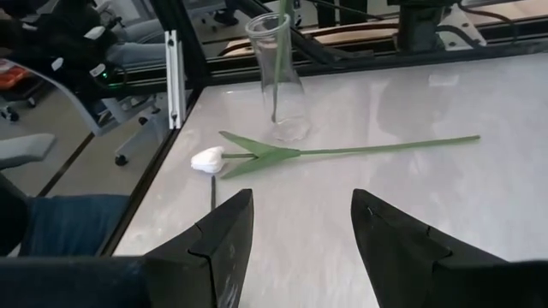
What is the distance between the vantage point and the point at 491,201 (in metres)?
0.247

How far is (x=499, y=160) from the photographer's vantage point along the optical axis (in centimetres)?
27.4

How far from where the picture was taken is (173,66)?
433 millimetres

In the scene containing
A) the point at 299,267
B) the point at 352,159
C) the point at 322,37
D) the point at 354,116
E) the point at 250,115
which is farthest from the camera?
the point at 322,37

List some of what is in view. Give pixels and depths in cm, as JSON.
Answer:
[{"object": "white tulip", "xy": [207, 160], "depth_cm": 32.8}]

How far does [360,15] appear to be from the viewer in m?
0.544

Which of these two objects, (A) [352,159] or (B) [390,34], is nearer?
(A) [352,159]

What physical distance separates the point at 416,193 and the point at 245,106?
273 millimetres

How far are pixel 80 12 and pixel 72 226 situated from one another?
17.58 inches

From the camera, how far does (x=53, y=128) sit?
2270mm

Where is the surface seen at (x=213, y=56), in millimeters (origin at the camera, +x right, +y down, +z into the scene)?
(-124, -193, 535)

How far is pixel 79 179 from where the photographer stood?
5.732 ft

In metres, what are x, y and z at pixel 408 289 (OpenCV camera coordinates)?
(0.032, 0.033, 0.067)

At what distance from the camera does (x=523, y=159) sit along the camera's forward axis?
0.270 meters

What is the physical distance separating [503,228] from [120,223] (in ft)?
1.269

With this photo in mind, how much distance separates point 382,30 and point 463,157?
30.4 centimetres

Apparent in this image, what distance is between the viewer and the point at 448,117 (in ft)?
1.076

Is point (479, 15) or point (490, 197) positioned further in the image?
point (479, 15)
